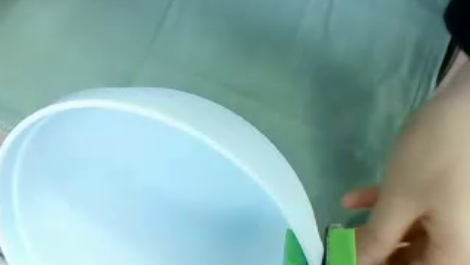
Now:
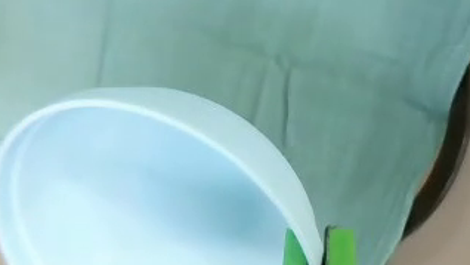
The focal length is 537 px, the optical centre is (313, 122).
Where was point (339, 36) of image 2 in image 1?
out of view
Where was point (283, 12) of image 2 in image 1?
out of view
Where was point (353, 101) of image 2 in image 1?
out of view
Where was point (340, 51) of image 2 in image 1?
out of view
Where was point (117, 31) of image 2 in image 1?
out of view
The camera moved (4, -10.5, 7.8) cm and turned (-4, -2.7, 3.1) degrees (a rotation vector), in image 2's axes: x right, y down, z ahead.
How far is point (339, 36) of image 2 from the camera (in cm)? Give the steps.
Match in image 1: out of view, so can't triangulate
Estimated depth: about 27.4 cm
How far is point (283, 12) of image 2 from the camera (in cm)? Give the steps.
Match in image 1: out of view, so can't triangulate
Estimated depth: about 27.4 cm
